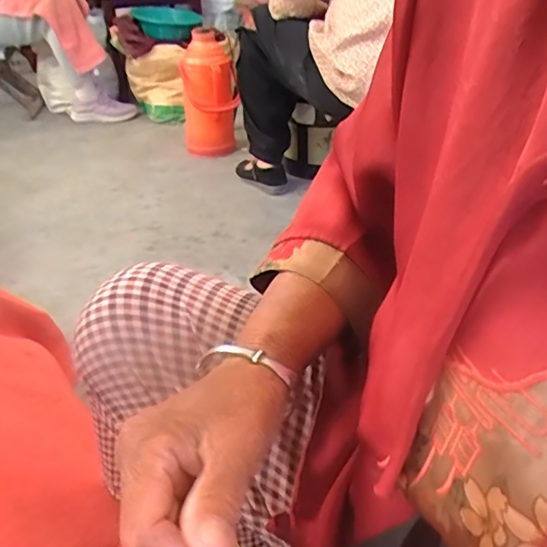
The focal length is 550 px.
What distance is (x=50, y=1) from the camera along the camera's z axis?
82.74 inches

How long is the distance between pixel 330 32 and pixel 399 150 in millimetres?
1005

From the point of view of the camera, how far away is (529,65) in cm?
18.2

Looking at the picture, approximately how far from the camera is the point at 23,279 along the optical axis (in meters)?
1.293

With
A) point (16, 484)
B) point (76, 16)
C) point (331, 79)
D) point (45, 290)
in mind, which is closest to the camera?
point (16, 484)

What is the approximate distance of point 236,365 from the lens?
10.99 inches

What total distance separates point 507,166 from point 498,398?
79 millimetres

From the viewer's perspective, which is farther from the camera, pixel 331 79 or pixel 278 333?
pixel 331 79

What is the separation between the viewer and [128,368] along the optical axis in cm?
36.3

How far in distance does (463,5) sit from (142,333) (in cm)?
25.9

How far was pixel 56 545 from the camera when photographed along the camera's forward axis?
1.353ft

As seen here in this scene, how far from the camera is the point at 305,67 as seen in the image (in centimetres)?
120.4

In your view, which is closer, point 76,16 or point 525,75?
point 525,75

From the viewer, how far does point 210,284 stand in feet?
1.315

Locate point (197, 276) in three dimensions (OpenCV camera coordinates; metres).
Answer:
(-0.055, 0.002, 0.403)

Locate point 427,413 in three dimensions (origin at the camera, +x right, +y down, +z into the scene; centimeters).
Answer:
(5.2, 4.7, 18.6)

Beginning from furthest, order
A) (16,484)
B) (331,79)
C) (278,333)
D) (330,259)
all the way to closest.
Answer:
(331,79)
(16,484)
(330,259)
(278,333)

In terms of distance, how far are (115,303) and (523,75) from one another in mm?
277

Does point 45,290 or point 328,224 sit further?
point 45,290

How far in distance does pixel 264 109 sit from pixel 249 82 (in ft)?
0.255

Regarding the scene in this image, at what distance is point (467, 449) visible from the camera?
0.169 meters

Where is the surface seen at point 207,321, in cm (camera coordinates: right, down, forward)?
(-4.5, 3.2, 37.3)

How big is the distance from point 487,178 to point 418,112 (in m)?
0.067
